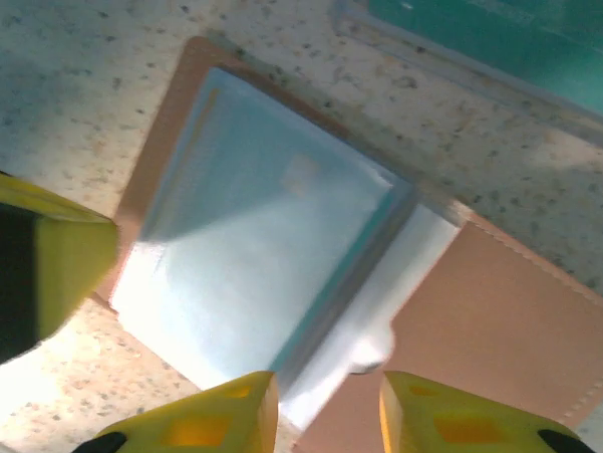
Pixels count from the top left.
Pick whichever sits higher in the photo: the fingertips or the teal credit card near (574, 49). the teal credit card near (574, 49)
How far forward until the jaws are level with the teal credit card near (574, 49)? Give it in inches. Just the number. 1.8
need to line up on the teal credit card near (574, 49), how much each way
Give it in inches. right 2.5; up 2.9
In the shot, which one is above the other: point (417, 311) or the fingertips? point (417, 311)
